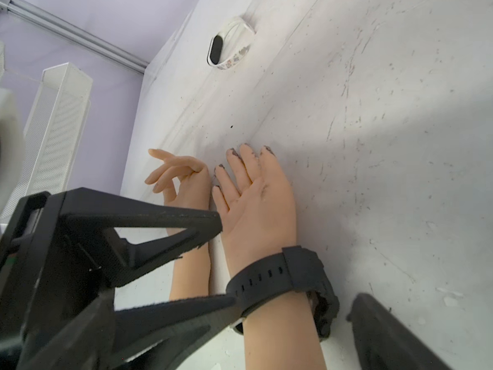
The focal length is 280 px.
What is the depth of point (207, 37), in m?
0.514
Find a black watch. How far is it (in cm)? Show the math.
Location: (290, 270)
Edge pixels: (239, 272), (338, 301)
Size in pixels = sqrt((338 - 239)^2 + (301 - 272)^2) = 103 px
Physical size: about 6.9 cm
Depth = focal length * physical size / size in pixels = 280 * 6.9 / 103 = 18.8 cm
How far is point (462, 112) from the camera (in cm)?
16.3
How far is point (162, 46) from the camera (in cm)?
78.7
